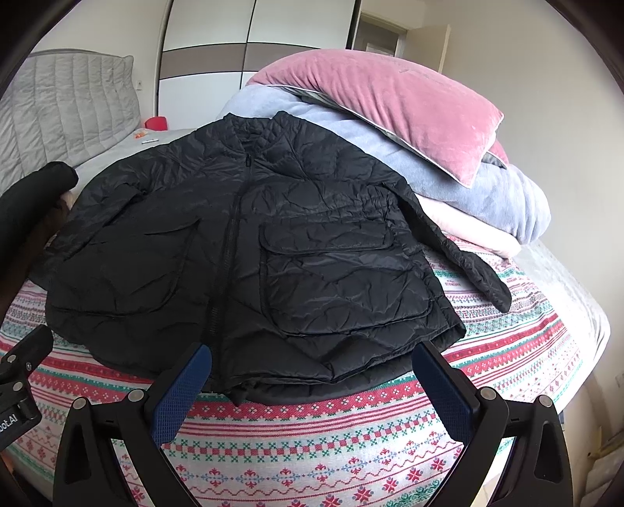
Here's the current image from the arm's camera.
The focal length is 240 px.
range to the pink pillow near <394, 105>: 41 cm.
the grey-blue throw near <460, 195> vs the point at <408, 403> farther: The grey-blue throw near <460, 195>.
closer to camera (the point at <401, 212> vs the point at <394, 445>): The point at <394, 445>.
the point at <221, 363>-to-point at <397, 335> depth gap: 6 cm.
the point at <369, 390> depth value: 21 cm.
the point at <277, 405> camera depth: 19 cm.
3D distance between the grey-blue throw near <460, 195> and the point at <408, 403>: 43 cm.
